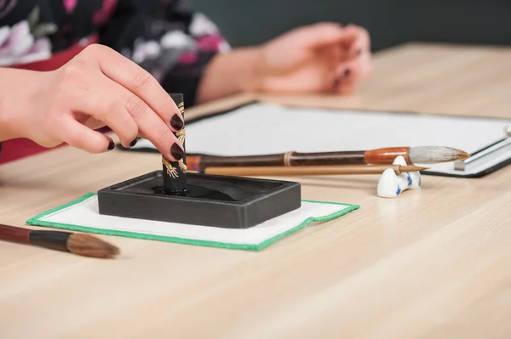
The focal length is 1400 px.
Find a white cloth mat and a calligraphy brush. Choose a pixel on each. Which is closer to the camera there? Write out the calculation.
White cloth mat: at (186, 232), depth ≈ 87.5 cm
Calligraphy brush: at (335, 156), depth ≈ 98.0 cm
Compare the depths: 87.5 < 98.0
Closer to the camera: white cloth mat
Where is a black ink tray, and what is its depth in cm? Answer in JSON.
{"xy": [202, 200], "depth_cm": 88.2}
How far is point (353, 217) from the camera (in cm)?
91.0
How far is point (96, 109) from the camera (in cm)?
91.7
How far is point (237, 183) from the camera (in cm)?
92.1
